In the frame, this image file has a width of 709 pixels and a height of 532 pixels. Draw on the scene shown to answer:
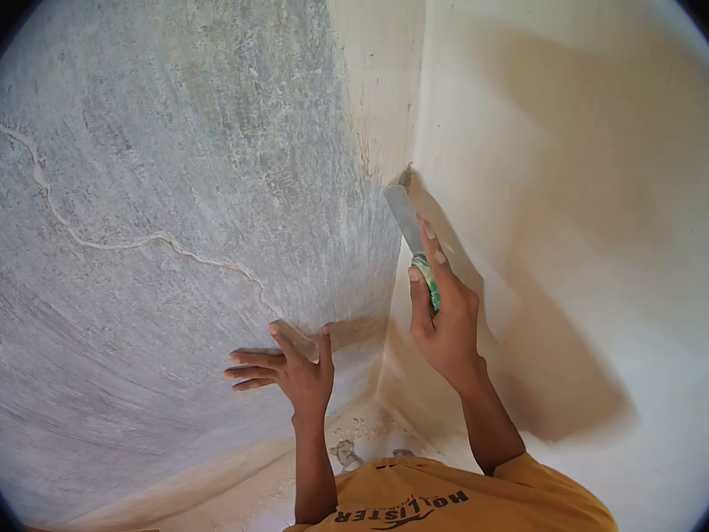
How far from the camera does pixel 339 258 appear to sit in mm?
310

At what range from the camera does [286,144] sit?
6.79 inches

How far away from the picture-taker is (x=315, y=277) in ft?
0.991

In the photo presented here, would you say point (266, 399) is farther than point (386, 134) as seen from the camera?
Yes

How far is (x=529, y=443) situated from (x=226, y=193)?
1.841 ft

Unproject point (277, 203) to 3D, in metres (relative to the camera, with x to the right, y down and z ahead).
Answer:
(-0.060, -0.048, 0.203)

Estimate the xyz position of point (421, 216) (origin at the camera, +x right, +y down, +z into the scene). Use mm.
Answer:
(62, -46, 249)

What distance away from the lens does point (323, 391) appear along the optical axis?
1.206 ft

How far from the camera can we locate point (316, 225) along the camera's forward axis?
24.9 cm

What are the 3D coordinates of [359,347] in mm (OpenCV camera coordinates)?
(10, 182, 592)

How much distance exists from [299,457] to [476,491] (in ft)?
0.892

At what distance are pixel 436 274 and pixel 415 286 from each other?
34 mm

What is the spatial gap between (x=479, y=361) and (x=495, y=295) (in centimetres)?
7.9

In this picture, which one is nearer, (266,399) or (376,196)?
(376,196)

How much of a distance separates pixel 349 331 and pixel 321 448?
21.5 centimetres

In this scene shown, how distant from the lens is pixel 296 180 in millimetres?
200

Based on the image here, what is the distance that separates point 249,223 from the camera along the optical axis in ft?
0.647

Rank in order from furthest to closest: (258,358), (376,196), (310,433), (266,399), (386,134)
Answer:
(266,399), (310,433), (258,358), (376,196), (386,134)

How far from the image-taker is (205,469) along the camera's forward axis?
21.22 inches

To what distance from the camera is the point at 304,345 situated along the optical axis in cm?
39.9

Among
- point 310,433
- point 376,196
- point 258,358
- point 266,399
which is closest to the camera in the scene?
point 376,196

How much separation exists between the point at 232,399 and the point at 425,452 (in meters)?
1.345
